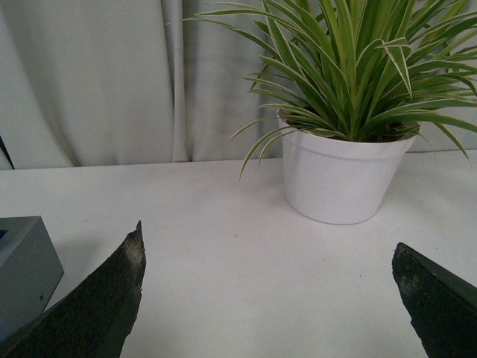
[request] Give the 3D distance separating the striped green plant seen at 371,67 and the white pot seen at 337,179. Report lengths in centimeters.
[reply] 13.0 centimeters
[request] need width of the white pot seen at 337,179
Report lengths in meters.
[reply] 0.140 meters
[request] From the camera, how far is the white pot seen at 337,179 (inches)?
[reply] 14.3 inches
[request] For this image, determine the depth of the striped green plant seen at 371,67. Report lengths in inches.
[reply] 12.2 inches
